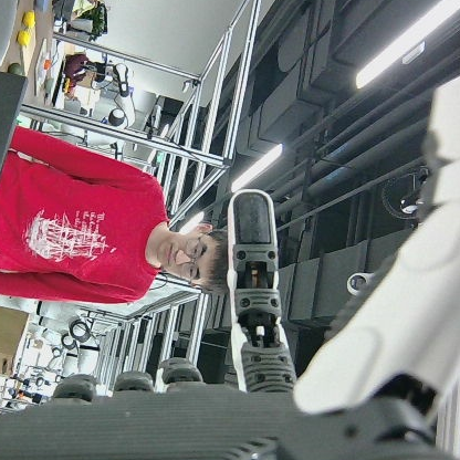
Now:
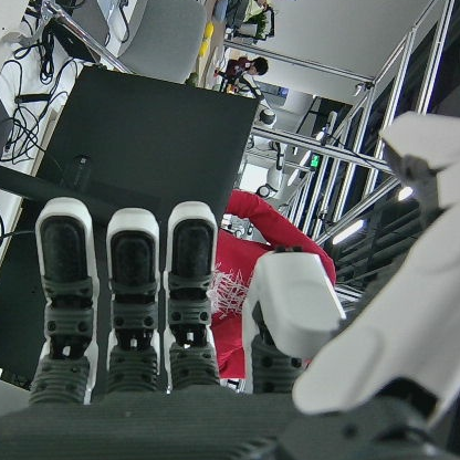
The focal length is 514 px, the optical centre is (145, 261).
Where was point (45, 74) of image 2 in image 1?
out of view
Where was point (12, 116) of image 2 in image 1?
out of view
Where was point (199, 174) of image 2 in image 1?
out of view
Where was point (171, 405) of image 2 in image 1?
on the gripper
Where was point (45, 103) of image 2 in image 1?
out of view
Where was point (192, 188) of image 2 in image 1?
out of view
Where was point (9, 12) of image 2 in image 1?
out of view
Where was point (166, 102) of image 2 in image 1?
out of view
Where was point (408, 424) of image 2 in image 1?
on the gripper
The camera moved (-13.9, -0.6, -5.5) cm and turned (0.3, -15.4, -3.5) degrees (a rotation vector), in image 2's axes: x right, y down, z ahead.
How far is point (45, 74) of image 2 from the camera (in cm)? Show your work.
In image 1: out of view, so can't triangulate
Depth ≈ 101.3 cm
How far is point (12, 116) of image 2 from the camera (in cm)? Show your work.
In image 1: out of view, so can't triangulate
Depth ≈ 94.1 cm
